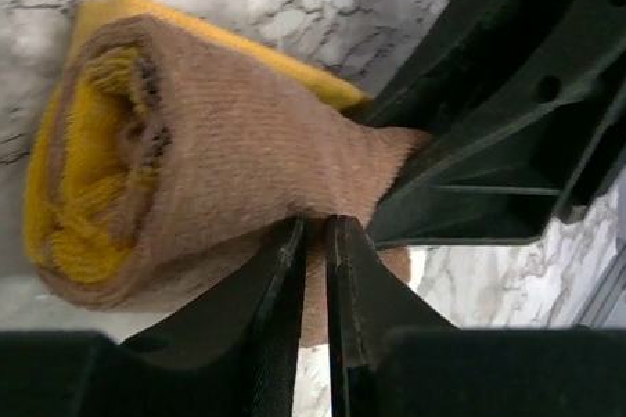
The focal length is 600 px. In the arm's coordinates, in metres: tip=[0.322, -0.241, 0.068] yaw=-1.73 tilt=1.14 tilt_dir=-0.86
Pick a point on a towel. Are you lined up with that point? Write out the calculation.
Towel: at (200, 144)
Where the gripper would land, going straight down: (171, 203)
Offset right in the picture ≈ -0.035 m, ignoring height (the point only appears right of the landing spot because of the viewpoint)
Offset up in the picture ≈ 0.023 m
Picture right, in the arm's axes = (cos(yaw), sin(yaw)) = (cos(-1.73), sin(-1.73)) = (-0.159, -0.987)
Picture up, in the arm's axes = (-sin(yaw), cos(yaw)) = (0.987, -0.159)
Move = offset right × picture right + offset up × picture up = -0.035 × (-0.159, -0.987) + 0.023 × (0.987, -0.159) = (0.028, 0.031) m
Goal = tip + move = (0.322, -0.241) + (0.028, 0.031) = (0.350, -0.210) m
Distance to move = √(0.028² + 0.031²) = 0.042 m
Lined up (within 0.02 m)? 0.042 ≥ 0.02, so no
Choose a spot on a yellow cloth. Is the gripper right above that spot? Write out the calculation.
Yellow cloth: at (65, 227)
Where the gripper would land, going straight down: (171, 203)
Offset right in the picture ≈ -0.048 m
Offset up in the picture ≈ 0.004 m
Picture right, in the arm's axes = (cos(yaw), sin(yaw)) = (cos(-1.73), sin(-1.73)) = (-0.159, -0.987)
Picture up, in the arm's axes = (-sin(yaw), cos(yaw)) = (0.987, -0.159)
Move = offset right × picture right + offset up × picture up = -0.048 × (-0.159, -0.987) + 0.004 × (0.987, -0.159) = (0.012, 0.047) m
Goal = tip + move = (0.322, -0.241) + (0.012, 0.047) = (0.334, -0.194) m
Distance to move = √(0.012² + 0.047²) = 0.049 m
Lined up (within 0.02 m)? 0.049 ≥ 0.02, so no
